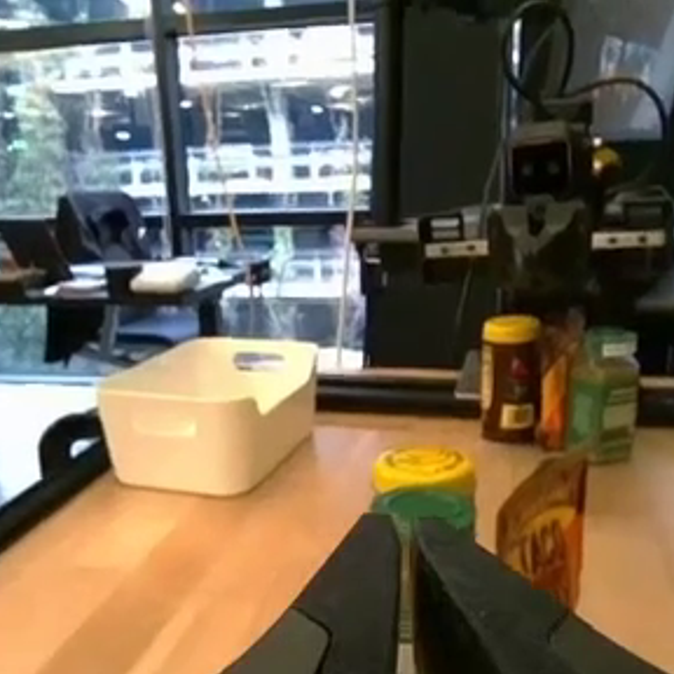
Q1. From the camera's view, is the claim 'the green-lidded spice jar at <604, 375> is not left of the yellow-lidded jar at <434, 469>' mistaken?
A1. no

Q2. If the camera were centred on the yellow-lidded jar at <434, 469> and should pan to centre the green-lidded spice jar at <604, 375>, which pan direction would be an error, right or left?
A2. left

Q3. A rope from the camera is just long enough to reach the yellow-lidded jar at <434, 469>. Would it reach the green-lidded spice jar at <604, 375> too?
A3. no

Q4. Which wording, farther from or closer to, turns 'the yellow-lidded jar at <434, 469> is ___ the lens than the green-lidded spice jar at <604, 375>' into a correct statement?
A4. closer to

